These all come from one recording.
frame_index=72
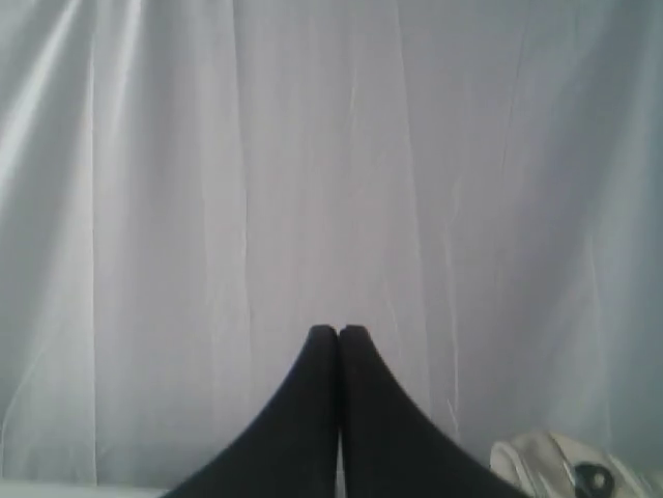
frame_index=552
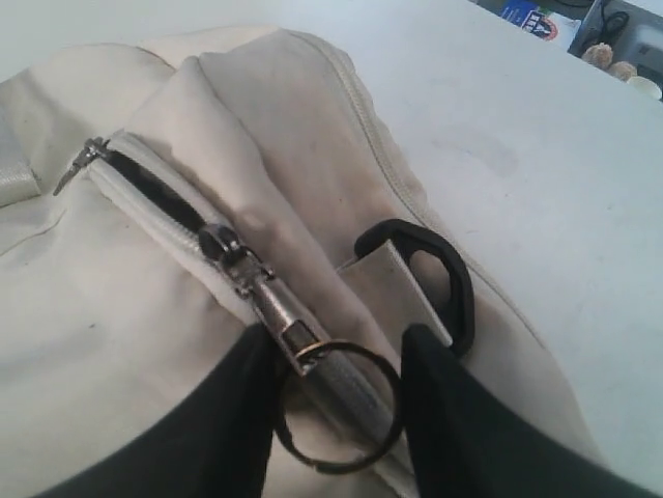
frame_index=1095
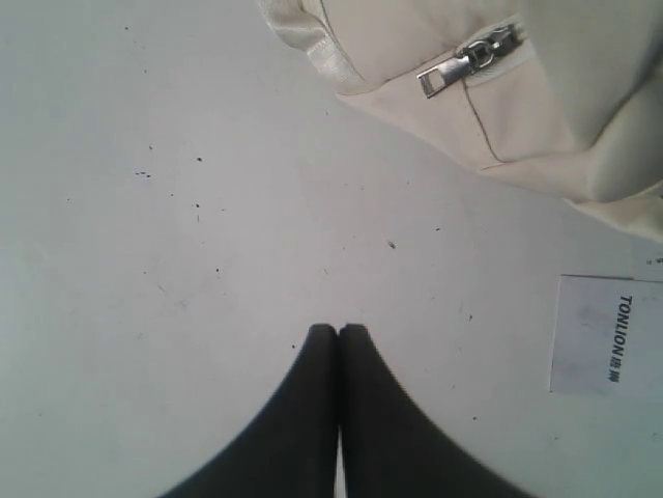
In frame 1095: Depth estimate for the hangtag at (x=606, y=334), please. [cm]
About 28 cm
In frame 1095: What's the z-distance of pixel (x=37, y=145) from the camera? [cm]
About 30 cm
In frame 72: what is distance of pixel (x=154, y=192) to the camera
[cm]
About 66 cm
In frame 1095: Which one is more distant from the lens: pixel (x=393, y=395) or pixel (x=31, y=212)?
Pixel (x=31, y=212)
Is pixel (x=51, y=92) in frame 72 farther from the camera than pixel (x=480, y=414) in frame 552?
Yes
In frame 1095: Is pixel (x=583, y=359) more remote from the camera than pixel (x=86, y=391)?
No
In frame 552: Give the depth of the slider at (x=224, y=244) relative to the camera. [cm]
About 12 cm
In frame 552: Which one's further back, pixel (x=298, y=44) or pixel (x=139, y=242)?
Pixel (x=298, y=44)
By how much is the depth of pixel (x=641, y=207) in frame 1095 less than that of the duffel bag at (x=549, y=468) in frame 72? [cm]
21 cm
